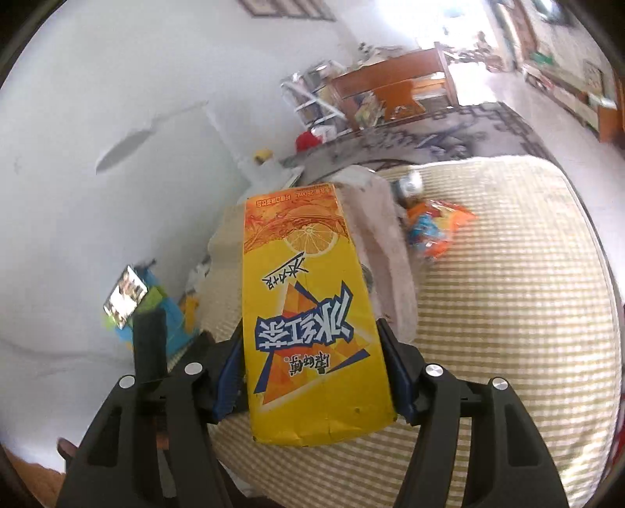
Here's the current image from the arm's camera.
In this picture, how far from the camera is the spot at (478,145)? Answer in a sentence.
Measured from the camera, the spot at (478,145) is 352 millimetres away.
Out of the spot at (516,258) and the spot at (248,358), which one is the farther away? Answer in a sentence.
Comparing how far the spot at (516,258) and the spot at (248,358) are from the camera, the farther is the spot at (516,258).
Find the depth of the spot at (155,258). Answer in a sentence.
Measured from the camera, the spot at (155,258) is 554 millimetres away.
